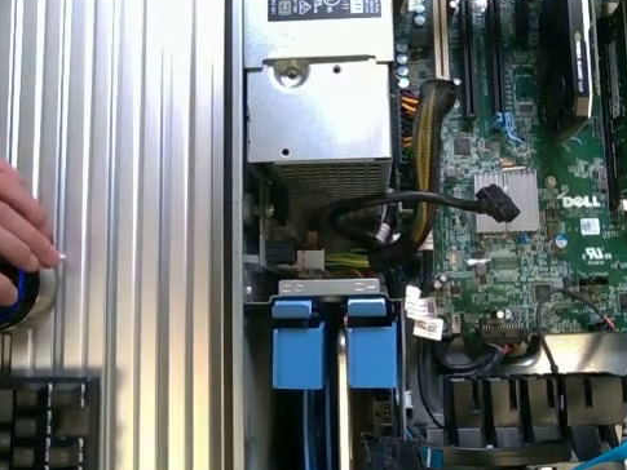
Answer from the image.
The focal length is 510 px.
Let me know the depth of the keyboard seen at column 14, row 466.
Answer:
Approximately 34.3 centimeters.
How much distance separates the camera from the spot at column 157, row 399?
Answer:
I'd estimate 37.6 centimeters.
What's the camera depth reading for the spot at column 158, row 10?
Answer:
I'd say 42.5 centimeters.
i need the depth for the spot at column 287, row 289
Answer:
22.0 centimeters, roughly.
